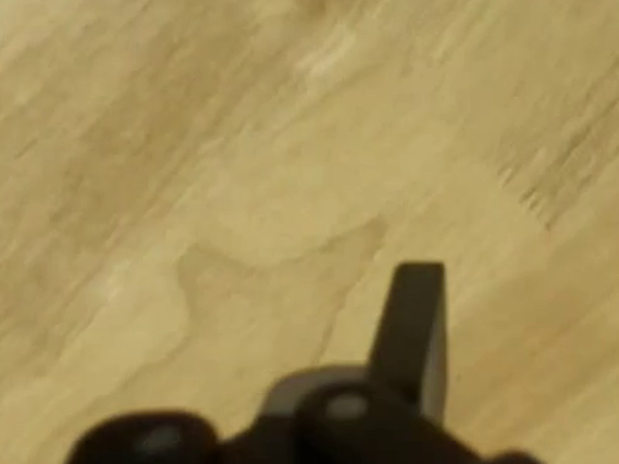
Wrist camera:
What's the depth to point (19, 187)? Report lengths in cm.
33.7 centimetres
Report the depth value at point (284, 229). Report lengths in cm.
31.4 centimetres
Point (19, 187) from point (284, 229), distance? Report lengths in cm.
8.1 centimetres
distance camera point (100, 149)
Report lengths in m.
0.325 metres
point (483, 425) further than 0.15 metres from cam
Yes
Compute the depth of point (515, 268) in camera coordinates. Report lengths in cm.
29.4 centimetres
